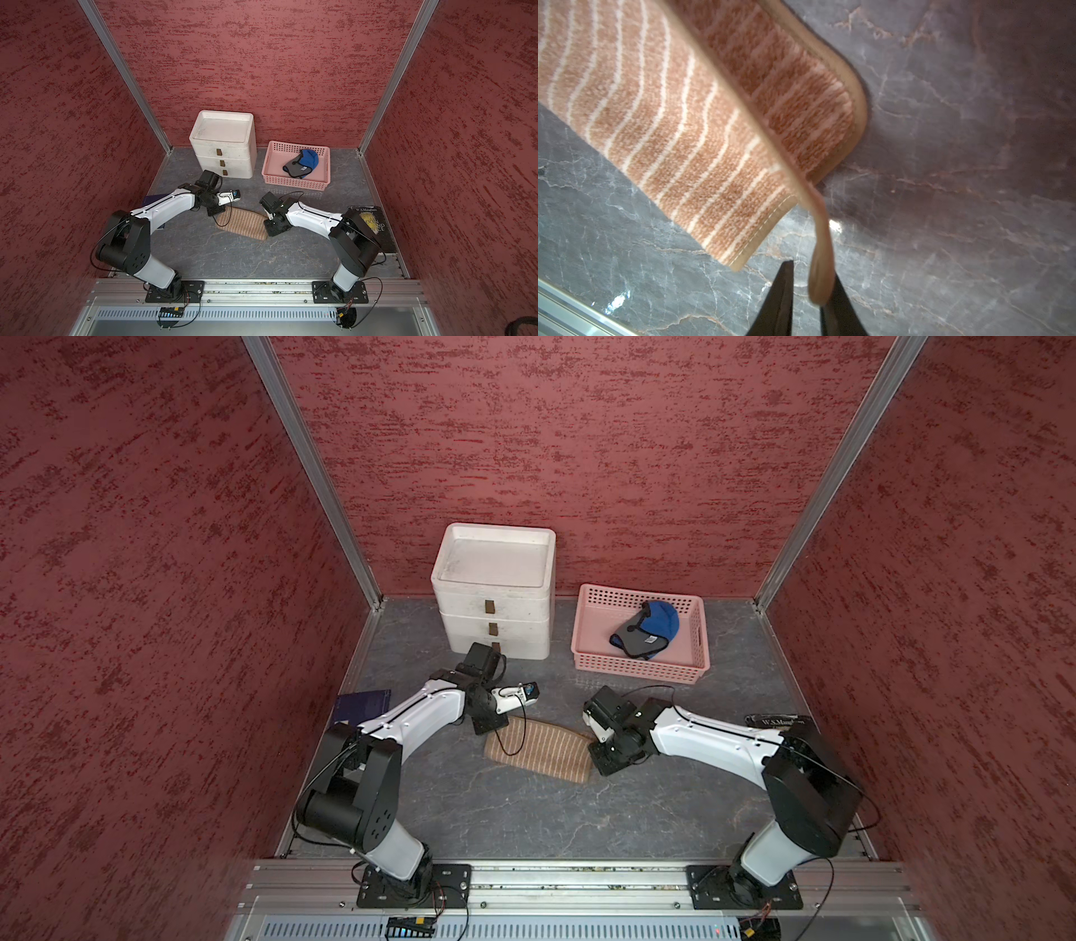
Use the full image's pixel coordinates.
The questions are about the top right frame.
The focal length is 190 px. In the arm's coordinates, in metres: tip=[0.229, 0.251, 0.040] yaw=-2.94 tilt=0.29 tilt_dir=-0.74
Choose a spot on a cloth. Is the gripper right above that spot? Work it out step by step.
Cloth: pixel (669, 117)
Going straight down, the gripper lands at: (813, 235)
Error right in the picture ≈ -0.081 m
Error up in the picture ≈ 0.072 m
Picture right, in the arm's axes = (cos(yaw), sin(yaw)) = (cos(-2.94), sin(-2.94)) = (-0.980, -0.200)
Picture up, in the arm's axes = (-sin(yaw), cos(yaw)) = (0.200, -0.980)
Move = error right × picture right + error up × picture up = -0.081 × (-0.980, -0.200) + 0.072 × (0.200, -0.980) = (0.094, -0.054) m
Target = tip + move = (0.229, 0.251) + (0.094, -0.054) = (0.323, 0.197) m
Distance to move = √(0.094² + (-0.054)²) = 0.108 m
Lined up (within 0.02 m)? 0.108 ≥ 0.02, so no
